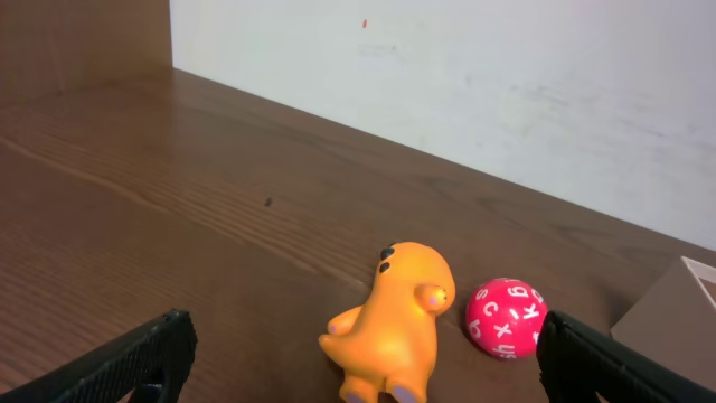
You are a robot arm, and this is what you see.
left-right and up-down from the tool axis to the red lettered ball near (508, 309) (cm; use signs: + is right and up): (+11.5, -12.7)
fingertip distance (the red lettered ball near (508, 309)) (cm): 22.5
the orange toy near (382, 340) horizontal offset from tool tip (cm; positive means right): +1.3
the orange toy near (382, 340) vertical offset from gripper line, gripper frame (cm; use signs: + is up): -10.1
